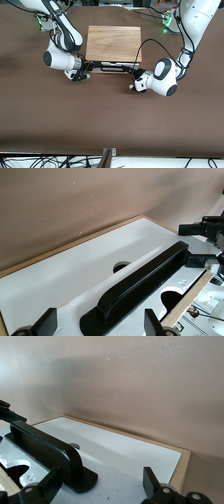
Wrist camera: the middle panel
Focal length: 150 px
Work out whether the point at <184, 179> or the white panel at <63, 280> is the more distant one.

point at <184, 179>

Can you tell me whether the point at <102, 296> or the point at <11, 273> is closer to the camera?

point at <102, 296>

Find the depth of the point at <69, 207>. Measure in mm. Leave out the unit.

243

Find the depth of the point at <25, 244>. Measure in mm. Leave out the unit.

225

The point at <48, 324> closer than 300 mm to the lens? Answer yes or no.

Yes

